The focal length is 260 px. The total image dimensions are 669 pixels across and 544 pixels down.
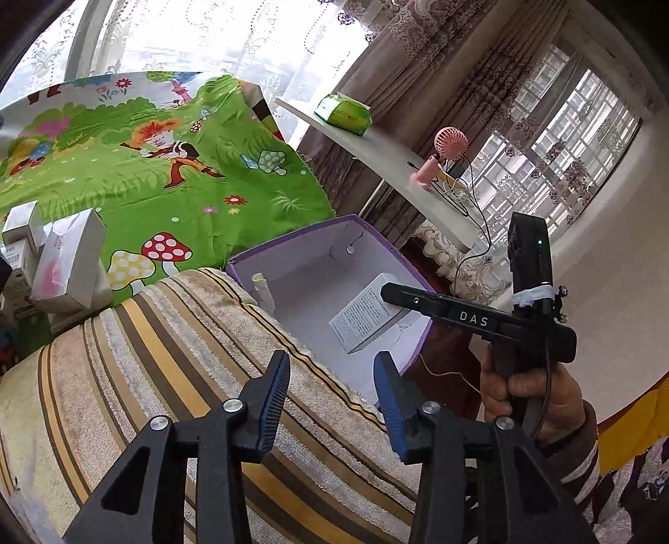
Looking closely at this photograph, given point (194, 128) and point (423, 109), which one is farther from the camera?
point (423, 109)

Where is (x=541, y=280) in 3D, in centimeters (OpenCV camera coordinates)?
(15.3, -0.6, 14.0)

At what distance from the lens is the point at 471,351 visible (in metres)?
1.435

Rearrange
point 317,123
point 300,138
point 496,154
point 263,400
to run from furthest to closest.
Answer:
1. point 496,154
2. point 300,138
3. point 317,123
4. point 263,400

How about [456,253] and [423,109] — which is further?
[456,253]

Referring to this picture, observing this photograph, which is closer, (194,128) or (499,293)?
(194,128)

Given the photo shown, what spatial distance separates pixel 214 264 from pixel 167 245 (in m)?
0.065

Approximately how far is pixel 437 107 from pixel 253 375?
1487 mm

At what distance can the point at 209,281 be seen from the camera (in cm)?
20.5

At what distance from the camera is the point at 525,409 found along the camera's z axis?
153 mm

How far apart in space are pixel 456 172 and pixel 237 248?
0.922 meters

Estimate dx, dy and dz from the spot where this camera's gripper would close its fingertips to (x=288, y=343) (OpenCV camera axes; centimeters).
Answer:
(-3.1, 0.6, 5.9)

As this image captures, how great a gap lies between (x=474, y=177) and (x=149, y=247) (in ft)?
6.051

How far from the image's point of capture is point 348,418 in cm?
14.7

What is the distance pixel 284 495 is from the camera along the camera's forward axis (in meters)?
0.094

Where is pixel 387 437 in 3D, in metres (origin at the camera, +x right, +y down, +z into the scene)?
(0.038, 0.097, 0.146)

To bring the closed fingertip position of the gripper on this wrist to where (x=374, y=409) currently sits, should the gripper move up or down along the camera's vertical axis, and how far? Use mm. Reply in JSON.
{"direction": "down", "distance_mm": 56}

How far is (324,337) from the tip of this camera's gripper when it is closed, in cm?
29.4

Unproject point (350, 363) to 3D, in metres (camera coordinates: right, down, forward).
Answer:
(0.033, 0.121, 0.409)

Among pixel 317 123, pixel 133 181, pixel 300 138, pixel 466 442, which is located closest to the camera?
pixel 466 442

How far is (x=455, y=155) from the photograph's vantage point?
53.4 centimetres

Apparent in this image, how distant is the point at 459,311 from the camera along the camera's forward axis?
6.38 inches

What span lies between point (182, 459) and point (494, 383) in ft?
0.718

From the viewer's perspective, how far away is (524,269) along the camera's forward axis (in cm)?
14.8

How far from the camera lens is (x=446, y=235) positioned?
0.490 metres

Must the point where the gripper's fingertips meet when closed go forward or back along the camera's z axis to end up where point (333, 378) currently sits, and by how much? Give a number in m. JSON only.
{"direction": "forward", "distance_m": 0.054}

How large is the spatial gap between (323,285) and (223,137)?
355 millimetres
